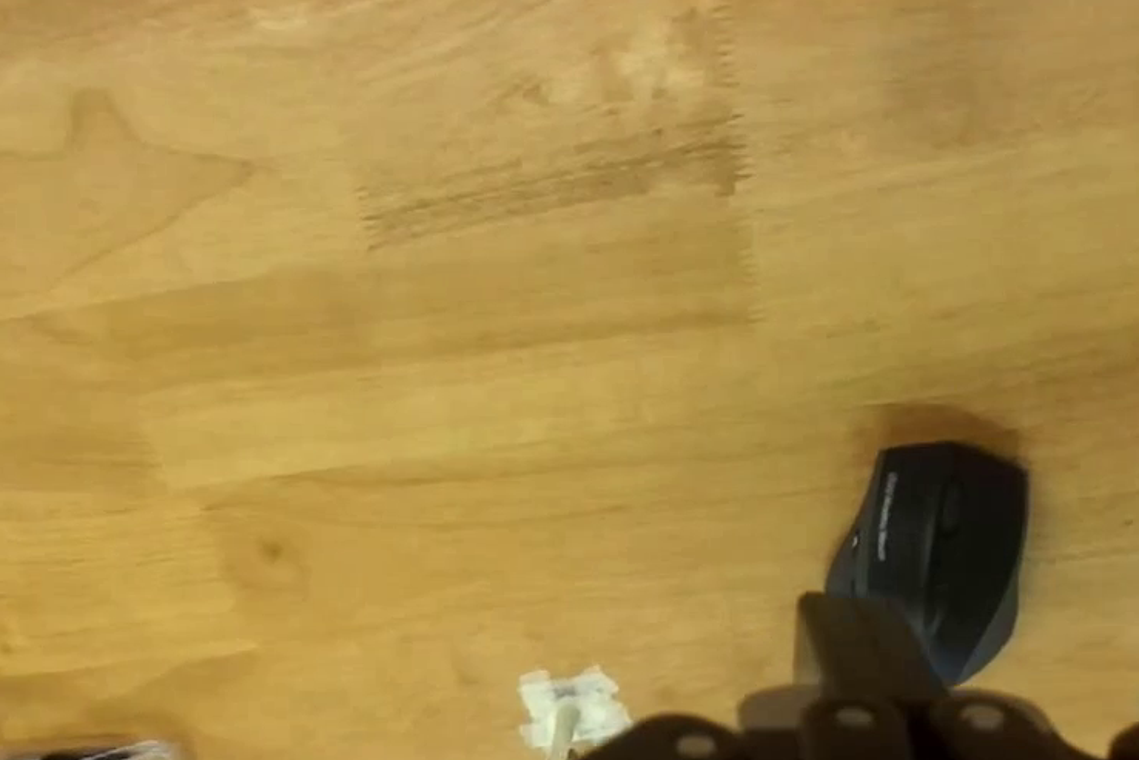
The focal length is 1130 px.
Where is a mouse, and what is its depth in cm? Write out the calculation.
Position in the image: (950, 521)
Edges: (855, 517), (1018, 588)
Apparent span = sqrt((1018 - 855)^2 + (588 - 517)^2) = 178 px
Actual span: about 6.2 cm
Depth = focal length * actual span / apparent span = 1130 * 6.2 / 178 = 39.4 cm
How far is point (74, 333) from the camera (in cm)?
43.1
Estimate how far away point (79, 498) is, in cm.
46.3
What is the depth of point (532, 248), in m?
0.397
